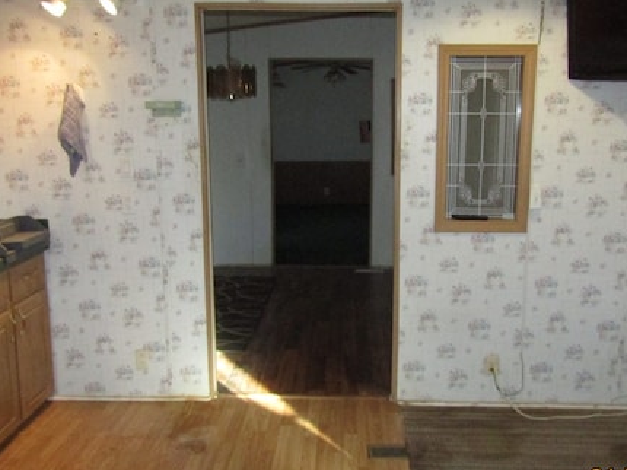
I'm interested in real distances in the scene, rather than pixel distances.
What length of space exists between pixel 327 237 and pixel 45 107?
536 centimetres

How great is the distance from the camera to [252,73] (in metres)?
6.00

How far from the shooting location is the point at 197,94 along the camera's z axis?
11.3ft

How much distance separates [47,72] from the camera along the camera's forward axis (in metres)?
3.46

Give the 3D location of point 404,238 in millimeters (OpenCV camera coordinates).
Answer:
(491, 19, 3509)

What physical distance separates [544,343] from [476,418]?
0.55m

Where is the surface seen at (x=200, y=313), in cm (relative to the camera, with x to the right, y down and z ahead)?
(-63, 43, 365)

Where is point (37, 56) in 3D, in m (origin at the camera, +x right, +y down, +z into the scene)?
(-1.45, -0.94, 3.44)

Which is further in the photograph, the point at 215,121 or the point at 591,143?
the point at 215,121

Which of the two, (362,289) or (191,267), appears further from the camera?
(362,289)

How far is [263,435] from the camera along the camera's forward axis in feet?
11.0

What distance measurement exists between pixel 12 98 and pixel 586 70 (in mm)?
2951

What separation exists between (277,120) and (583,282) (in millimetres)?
8910

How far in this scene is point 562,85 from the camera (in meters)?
3.31

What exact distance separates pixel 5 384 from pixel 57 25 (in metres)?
1.83

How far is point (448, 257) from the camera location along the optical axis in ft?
11.5

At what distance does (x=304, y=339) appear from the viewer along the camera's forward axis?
15.4 feet

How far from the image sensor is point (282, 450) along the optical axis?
3.21 m

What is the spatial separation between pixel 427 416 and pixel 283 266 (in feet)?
11.8

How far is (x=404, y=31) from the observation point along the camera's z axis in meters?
3.32

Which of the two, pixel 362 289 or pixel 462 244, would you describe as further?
pixel 362 289
